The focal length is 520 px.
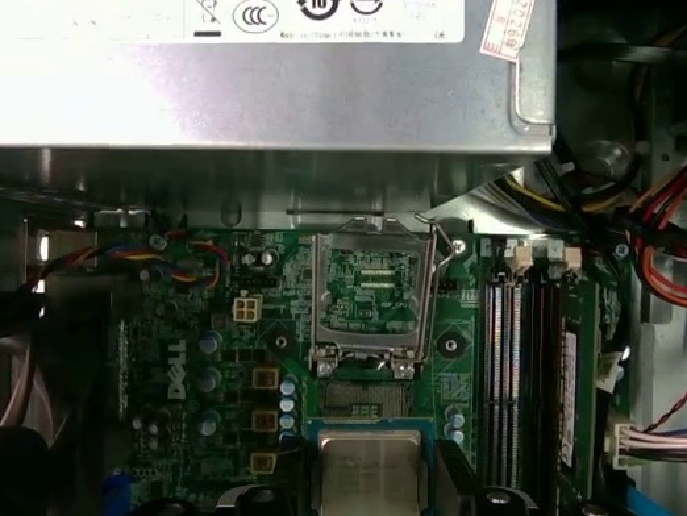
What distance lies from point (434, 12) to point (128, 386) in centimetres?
20.7

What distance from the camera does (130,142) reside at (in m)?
0.090

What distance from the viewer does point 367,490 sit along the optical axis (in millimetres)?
152

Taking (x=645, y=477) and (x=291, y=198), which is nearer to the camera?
(x=291, y=198)

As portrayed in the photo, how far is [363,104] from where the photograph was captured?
8.9 centimetres

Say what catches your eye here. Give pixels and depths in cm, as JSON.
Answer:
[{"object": "green motherboard", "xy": [184, 378], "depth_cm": 23.2}, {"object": "cpu", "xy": [370, 489], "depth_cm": 15.2}, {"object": "power supply", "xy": [237, 75], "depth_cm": 8.9}]

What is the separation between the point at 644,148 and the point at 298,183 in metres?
0.159

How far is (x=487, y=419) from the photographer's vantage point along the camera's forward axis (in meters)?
0.231

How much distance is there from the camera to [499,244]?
0.223m

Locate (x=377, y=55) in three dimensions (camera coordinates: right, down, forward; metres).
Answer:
(0.006, -0.035, 0.089)

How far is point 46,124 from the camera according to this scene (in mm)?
89

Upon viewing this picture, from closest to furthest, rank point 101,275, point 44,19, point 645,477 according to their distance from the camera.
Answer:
1. point 44,19
2. point 101,275
3. point 645,477

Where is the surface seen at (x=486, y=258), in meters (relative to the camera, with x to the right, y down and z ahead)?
(0.063, 0.000, 0.230)

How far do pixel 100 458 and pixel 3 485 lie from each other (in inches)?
2.09

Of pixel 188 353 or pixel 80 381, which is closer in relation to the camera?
pixel 80 381

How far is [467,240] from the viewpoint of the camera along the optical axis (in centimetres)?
23.1

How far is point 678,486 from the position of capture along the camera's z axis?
0.249 metres

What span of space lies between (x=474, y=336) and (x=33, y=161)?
0.603ft
